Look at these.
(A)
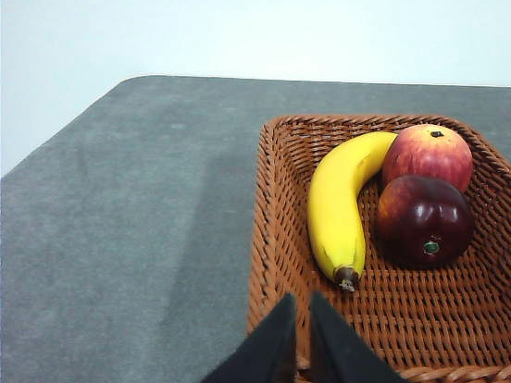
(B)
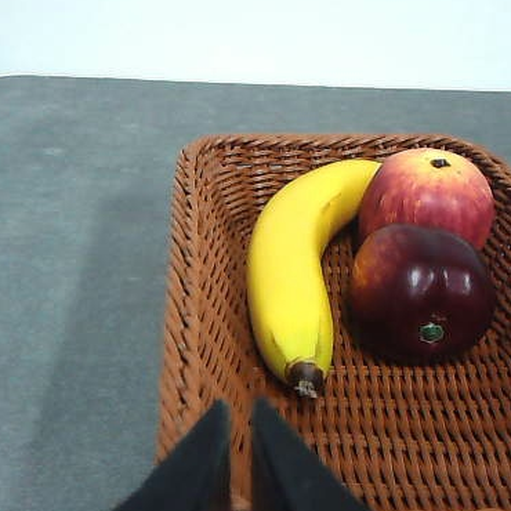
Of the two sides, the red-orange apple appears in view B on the right.
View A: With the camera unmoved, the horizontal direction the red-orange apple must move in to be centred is left.
